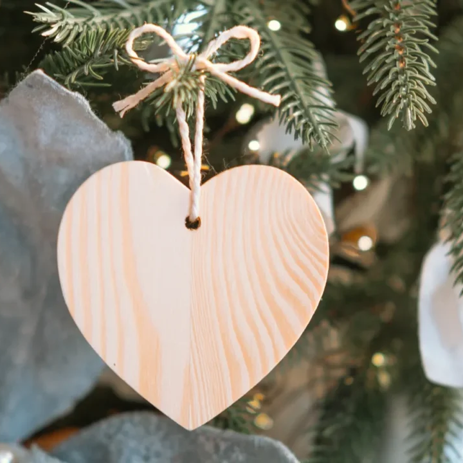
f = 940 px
How wide is the wooden heart ornament, for grasping purposes? No need to be exact. Tell me briefly.

Width-wise, the wooden heart ornament comes in at 8 centimeters.

